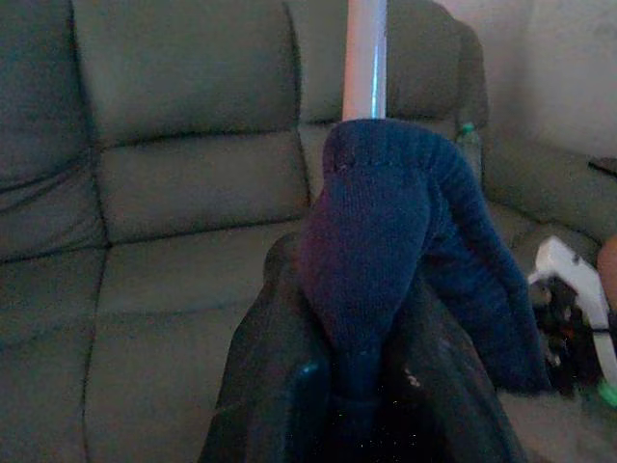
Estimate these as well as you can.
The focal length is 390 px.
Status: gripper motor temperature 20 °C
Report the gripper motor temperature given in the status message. The gripper motor temperature is 20 °C.
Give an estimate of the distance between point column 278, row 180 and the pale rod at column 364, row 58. 86.6cm
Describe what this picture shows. A dark gripper is at a dark blue piece of fabric by an upright pale rod, with a greyish-green sofa behind and a bottle with a green cap on the right.
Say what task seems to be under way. The gripper seems to be handling a piece of dark blue fabric, possibly a sock, at a pale rod.
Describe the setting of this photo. It is an indoor room with a large greyish-green sofa against a pale wall.
